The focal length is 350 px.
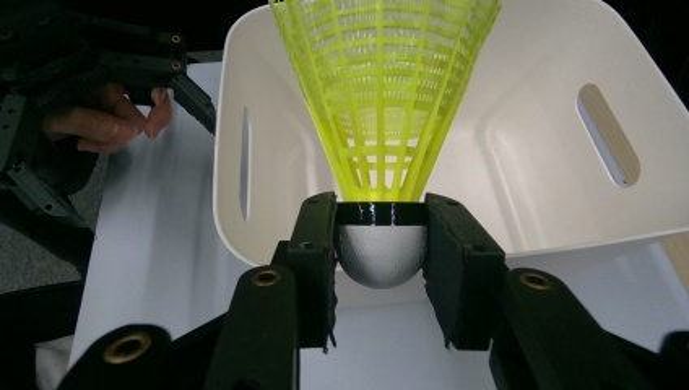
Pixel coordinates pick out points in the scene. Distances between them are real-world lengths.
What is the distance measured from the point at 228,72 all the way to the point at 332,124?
0.14 metres

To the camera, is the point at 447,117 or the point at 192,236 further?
the point at 192,236

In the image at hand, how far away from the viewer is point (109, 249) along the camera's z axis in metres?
0.31

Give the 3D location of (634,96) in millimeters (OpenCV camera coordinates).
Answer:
(187, -63, 225)

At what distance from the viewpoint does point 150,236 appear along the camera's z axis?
0.31 meters

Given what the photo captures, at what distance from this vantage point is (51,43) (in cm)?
20.7

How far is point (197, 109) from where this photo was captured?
229 mm

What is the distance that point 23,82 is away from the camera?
0.658 feet

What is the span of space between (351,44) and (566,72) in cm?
26.6

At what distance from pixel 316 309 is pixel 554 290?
0.05 metres

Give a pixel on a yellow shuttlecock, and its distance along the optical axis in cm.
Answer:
(382,104), 8.9 cm

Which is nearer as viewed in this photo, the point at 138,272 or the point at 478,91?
the point at 138,272

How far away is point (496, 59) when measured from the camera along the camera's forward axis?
11.75 inches

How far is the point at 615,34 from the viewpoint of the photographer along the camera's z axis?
237mm

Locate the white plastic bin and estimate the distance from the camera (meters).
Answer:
(520, 163), 0.334 meters

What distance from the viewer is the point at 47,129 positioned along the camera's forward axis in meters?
0.23

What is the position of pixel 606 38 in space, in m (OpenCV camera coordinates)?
(0.182, -0.108, 0.242)

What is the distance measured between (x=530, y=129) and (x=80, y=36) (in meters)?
0.35

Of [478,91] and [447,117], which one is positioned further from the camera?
[478,91]
